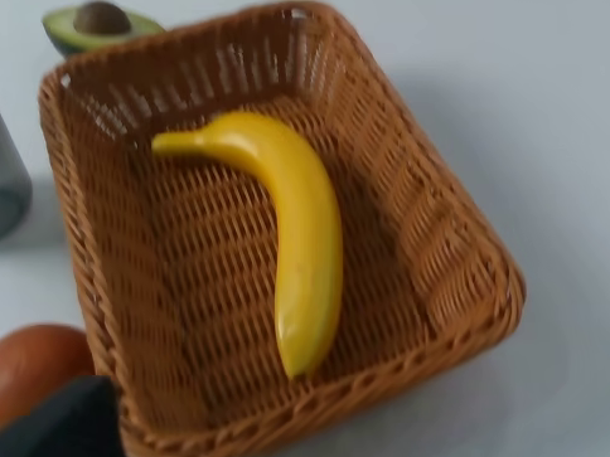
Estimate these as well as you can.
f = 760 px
Q: Before the grasp: does the basket fit within a 82 mm grip aperture? Return a boolean.
A: False
Q: What's the camera depth reading for the banana? Answer in a sentence.
A: It's 416 mm away.
Q: Estimate the distance from the camera to the basket. Answer in a sentence.
A: It's roughly 407 mm from the lens.
